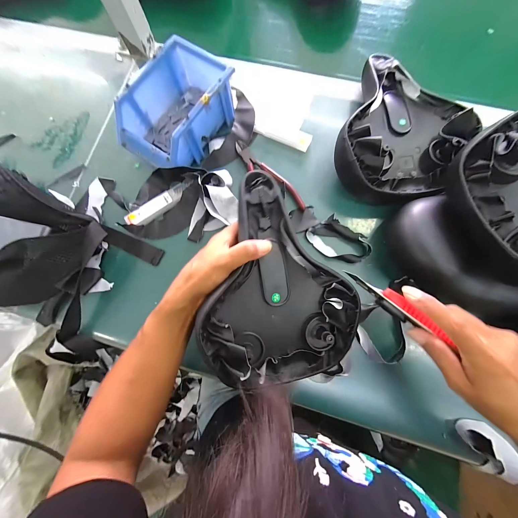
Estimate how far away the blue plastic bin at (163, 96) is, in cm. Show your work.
Edge pixels: (217, 58), (138, 156)
True span ≈ 20.0 cm
Span in the image = √((217 - 138)² + (156 - 58)²) = 126 px
Focal length ≈ 230 px
Depth = focal length · true span / span in the image = 230 · 20.0 / 126 = 36.5 cm
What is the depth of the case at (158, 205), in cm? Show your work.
Edge pixels: (126, 224), (185, 186)
True span ≈ 11.1 cm
Span in the image = √((185 - 126)² + (224 - 186)²) = 70 px
Depth = focal length · true span / span in the image = 230 · 11.1 / 70 = 36.5 cm
